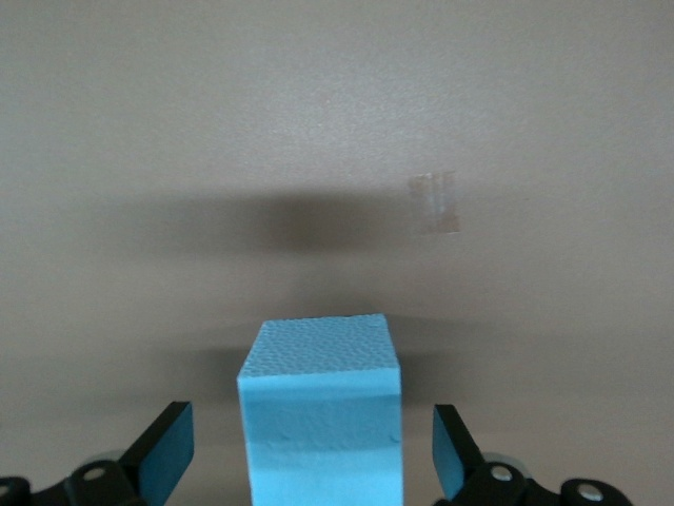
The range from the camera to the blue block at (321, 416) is 146 mm.
